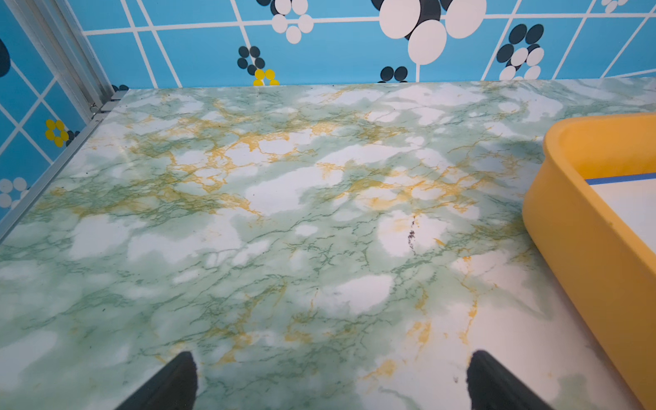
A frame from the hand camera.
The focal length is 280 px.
- Camera-to-box at <589, 249> range in inches? Roughly is fine.
- approx. 7 inches
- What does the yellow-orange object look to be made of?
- It looks like it is made of plastic.
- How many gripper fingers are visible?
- Two dark gripper fingertips are visible at the bottom edge.
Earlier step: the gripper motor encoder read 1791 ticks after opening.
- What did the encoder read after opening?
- 1791 ticks
- Can you tell how far the spot at <308, 272> is from the camera in inches? Roughly is fine.
- approx. 8 inches
- Can you measure the spot at <381, 299> to the box at <589, 249> in inches? Roughly is fine.
- approx. 5 inches
- Distance from camera: which is greater, the spot at <414, 25> or the spot at <381, 299>?
- the spot at <414, 25>
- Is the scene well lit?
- Yes, the scene is bright enough to see the surface and wall clearly.
